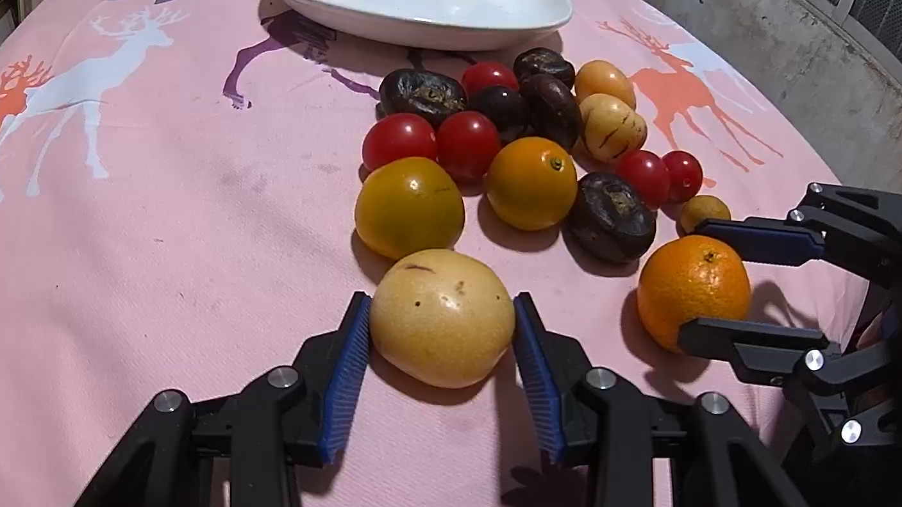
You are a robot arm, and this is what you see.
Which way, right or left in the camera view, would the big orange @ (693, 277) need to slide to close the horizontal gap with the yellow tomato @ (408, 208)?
left

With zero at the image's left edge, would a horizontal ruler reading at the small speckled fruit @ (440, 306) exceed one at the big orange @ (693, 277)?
no

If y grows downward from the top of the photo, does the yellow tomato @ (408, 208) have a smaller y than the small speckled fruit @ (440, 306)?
yes

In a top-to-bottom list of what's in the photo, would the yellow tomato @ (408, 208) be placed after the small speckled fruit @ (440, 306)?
no

